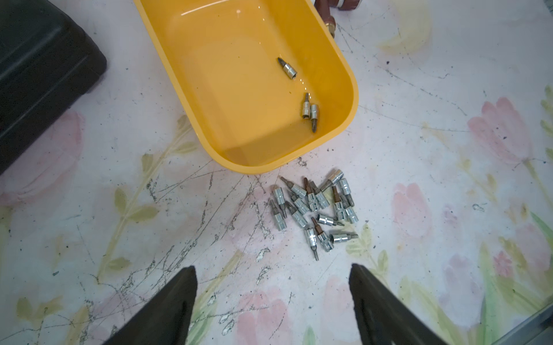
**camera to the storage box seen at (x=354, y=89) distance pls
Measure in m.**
roughly 0.193 metres

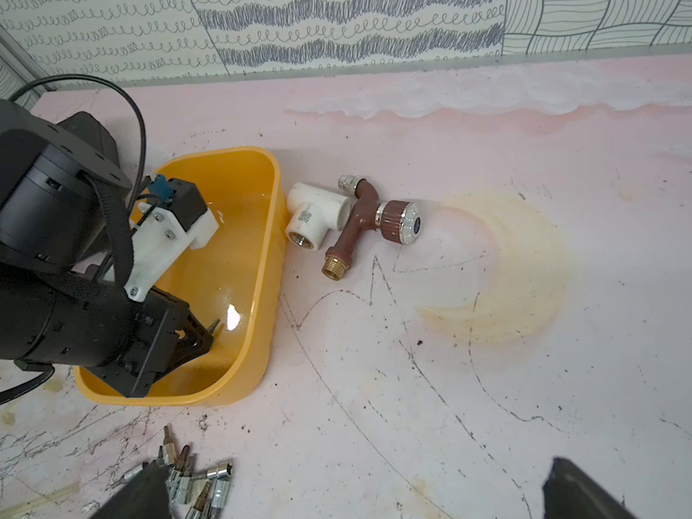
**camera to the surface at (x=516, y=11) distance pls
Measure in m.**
roughly 0.468 metres

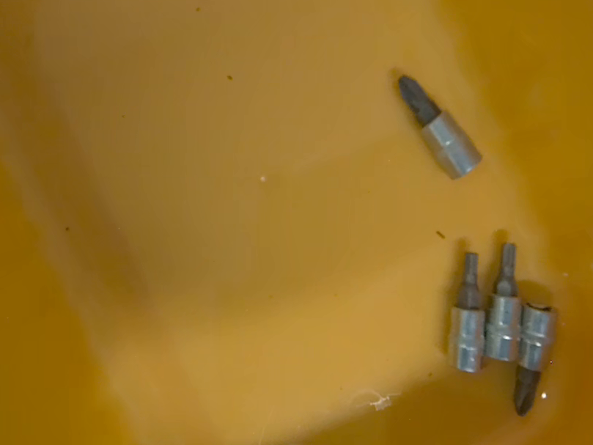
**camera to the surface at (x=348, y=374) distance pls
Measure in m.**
roughly 0.158 metres

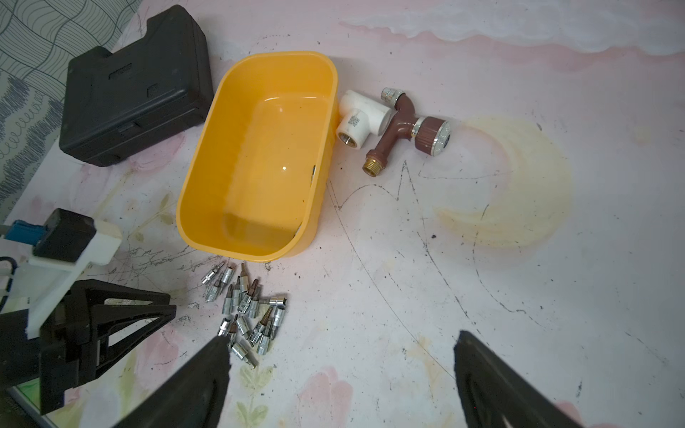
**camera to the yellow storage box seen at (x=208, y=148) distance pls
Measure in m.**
roughly 0.303 metres

